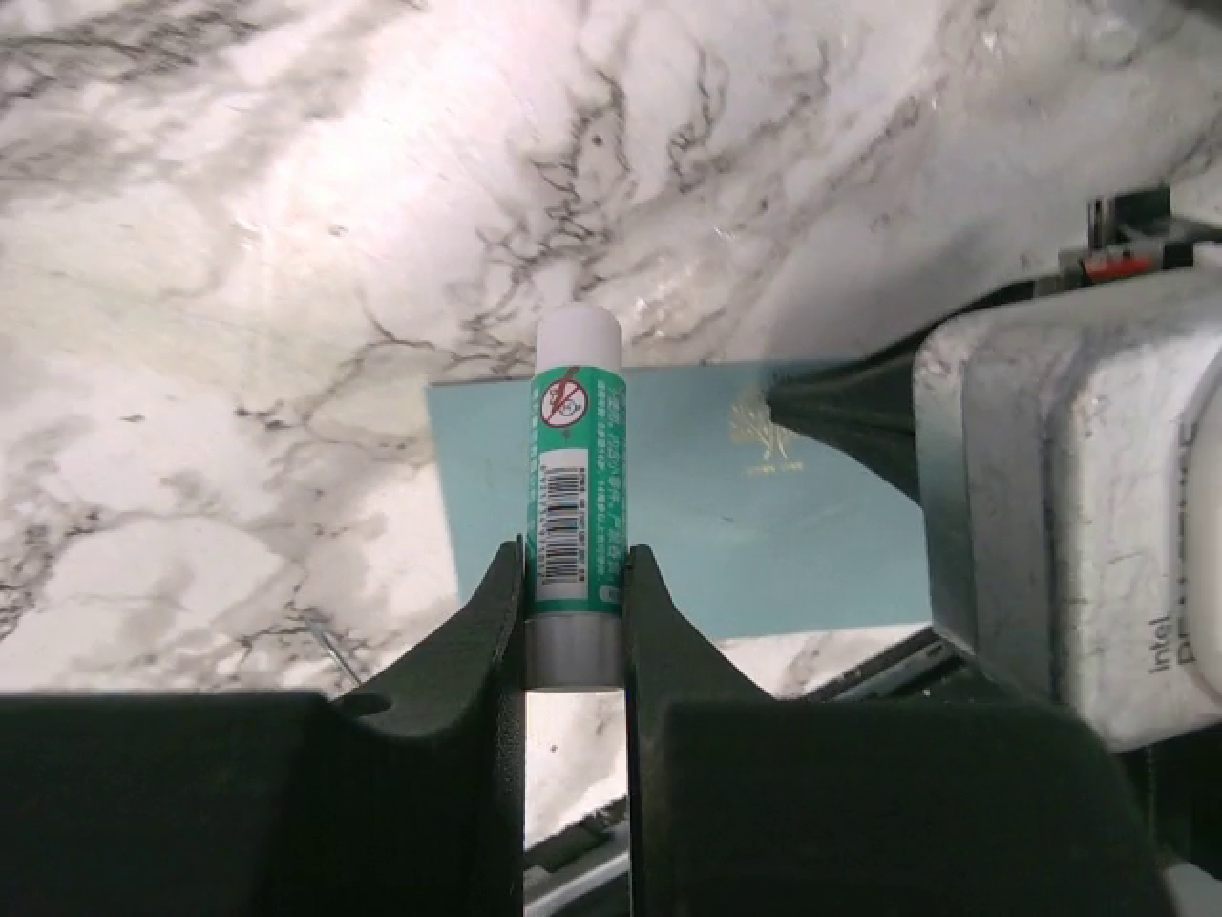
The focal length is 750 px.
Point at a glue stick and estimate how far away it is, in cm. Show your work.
Position in the image: (579, 392)
Edges: (574, 690), (579, 305)
Apparent span = √((579 - 574)² + (690 - 305)²) = 385 px
Actual span ≈ 7.4 cm
Distance = focal length · actual span / apparent span = 750 · 7.4 / 385 = 14.4 cm
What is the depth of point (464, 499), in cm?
25.1
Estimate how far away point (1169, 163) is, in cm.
21.5
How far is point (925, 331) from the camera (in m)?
0.215
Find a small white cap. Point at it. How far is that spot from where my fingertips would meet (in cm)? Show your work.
Where the fingertips would meet: at (583, 562), depth ≈ 14.9 cm
Small white cap: at (579, 335), depth ≈ 14.7 cm
Ahead = object depth - fingertip depth = 14.7 - 14.9 = -0.2 cm
Right of the fingertips ≈ -0.1 cm
Down from the fingertips ≈ -4.5 cm
Total distance = √(ahead² + right² + down²) = √((-0.2)² + (-0.1)² + (-4.5)²) = 4.5 cm
